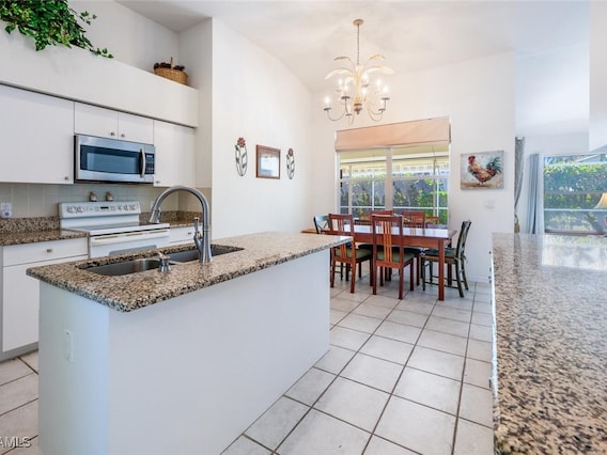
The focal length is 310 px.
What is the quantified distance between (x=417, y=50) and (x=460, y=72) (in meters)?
0.80

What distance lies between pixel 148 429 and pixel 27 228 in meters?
2.45

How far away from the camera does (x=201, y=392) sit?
1362 mm

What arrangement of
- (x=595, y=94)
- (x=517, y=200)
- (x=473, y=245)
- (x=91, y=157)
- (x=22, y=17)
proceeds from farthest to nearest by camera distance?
(x=517, y=200), (x=473, y=245), (x=91, y=157), (x=22, y=17), (x=595, y=94)

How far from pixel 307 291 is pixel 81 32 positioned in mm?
3003

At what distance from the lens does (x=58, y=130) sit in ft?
8.37

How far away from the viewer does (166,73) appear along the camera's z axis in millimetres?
3386

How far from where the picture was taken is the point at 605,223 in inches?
256

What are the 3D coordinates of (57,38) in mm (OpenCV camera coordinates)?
(-1906, -1458, 2393)

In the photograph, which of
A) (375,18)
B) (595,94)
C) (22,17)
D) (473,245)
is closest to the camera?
(595,94)

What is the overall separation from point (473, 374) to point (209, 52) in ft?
13.0

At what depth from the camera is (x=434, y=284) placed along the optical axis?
4.05 meters

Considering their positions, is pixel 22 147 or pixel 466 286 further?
pixel 466 286

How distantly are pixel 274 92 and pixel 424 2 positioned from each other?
222 cm

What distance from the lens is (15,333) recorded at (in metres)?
2.23

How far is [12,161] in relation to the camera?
2.33 meters

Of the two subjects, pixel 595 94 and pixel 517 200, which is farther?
pixel 517 200

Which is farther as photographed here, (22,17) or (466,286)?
(466,286)

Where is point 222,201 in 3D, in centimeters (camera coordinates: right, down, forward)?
(-97, -31, 374)

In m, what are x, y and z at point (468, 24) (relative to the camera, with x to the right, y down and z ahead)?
(1.84, -2.27, 3.51)

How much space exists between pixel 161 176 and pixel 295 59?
2595 mm

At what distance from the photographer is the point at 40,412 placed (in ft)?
4.35

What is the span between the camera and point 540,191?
7.00 meters
